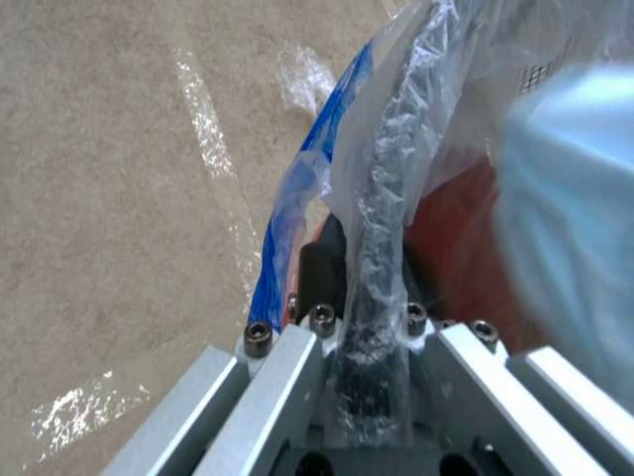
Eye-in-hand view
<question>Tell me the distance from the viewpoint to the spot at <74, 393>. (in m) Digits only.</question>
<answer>0.363</answer>
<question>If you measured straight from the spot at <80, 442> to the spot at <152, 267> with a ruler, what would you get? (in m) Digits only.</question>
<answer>0.165</answer>
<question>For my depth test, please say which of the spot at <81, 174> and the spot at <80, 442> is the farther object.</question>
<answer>spot at <81, 174></answer>
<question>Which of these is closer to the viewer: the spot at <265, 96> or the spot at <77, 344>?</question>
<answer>spot at <77, 344></answer>
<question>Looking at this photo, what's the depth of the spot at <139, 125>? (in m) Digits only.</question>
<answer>0.492</answer>
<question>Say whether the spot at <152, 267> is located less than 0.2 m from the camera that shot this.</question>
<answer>Nope.</answer>
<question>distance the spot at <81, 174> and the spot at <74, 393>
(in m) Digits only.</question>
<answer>0.216</answer>
